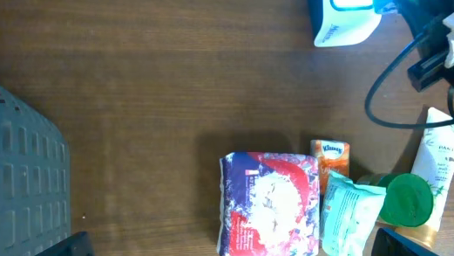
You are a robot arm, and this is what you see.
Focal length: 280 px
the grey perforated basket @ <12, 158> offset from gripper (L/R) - Left by 19.4 centimeters.
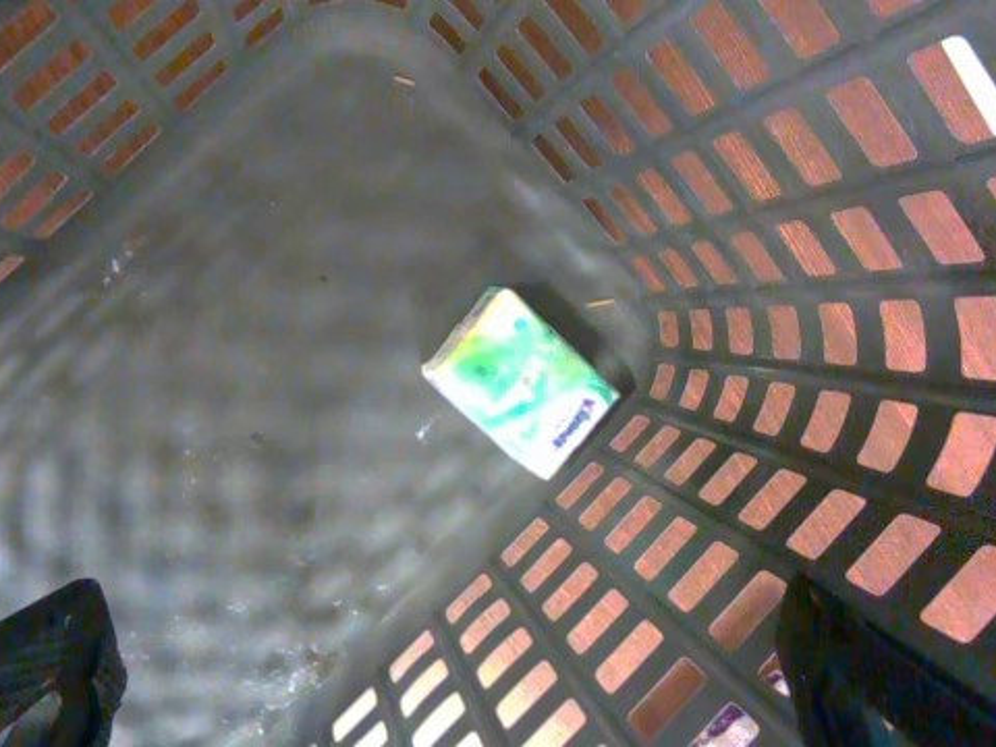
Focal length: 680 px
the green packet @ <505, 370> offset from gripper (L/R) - Right by 2.3 centimeters.
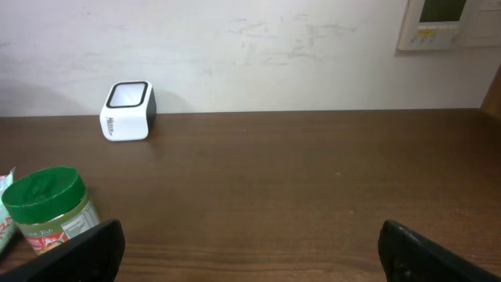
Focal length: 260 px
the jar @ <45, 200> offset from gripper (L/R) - Left by 19.6 centimeters.
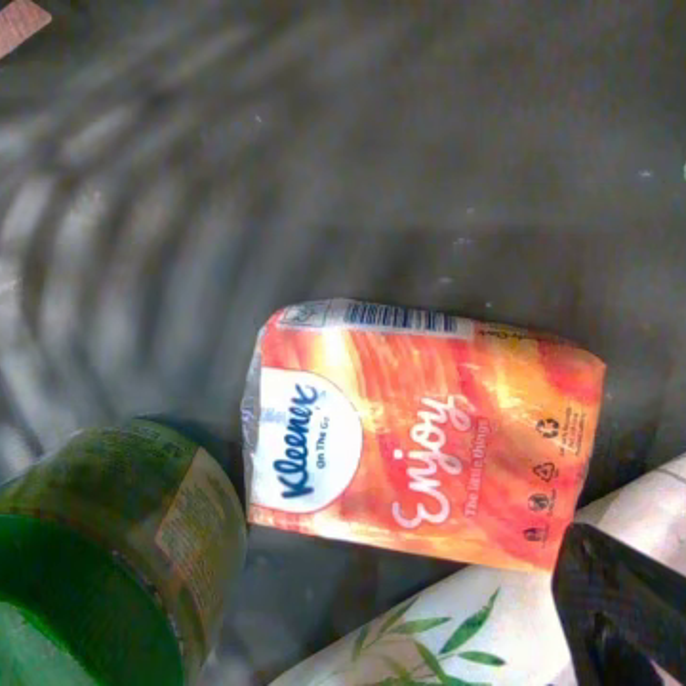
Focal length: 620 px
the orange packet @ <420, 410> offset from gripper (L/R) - Right by 3.8 centimeters.
